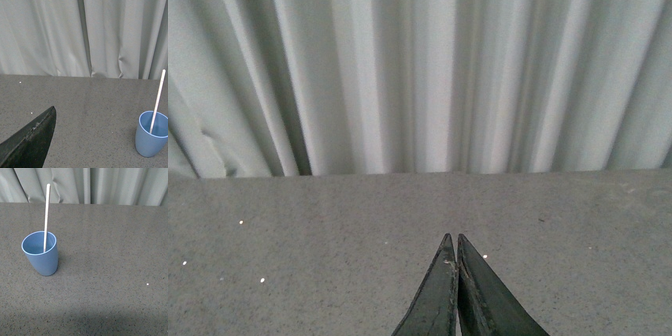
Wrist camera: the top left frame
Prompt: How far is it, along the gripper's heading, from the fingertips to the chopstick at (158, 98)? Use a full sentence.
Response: The approach-axis offset between the TCP and the chopstick at (158, 98) is 18.0 centimetres.

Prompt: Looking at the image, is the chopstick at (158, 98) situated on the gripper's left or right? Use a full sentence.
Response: To reach the chopstick at (158, 98), the hand has to go right.

